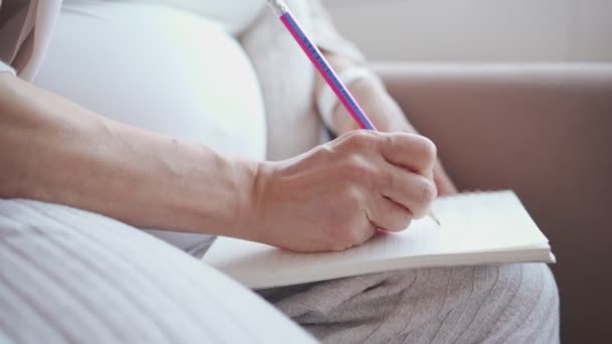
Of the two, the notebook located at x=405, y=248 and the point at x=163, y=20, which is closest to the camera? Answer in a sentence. In the comparison between the notebook located at x=405, y=248 and the point at x=163, y=20, the closer to the camera is the notebook located at x=405, y=248.
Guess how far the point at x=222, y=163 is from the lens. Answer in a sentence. The distance between the lens and the point at x=222, y=163 is 22.1 inches.
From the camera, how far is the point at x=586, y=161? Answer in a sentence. The camera depth at the point at x=586, y=161 is 30.4 inches.
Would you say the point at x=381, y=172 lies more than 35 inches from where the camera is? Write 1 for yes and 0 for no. 0
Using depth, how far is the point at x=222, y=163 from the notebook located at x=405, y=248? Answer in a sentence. The segment joining the point at x=222, y=163 and the notebook located at x=405, y=248 has a length of 5.0 inches.
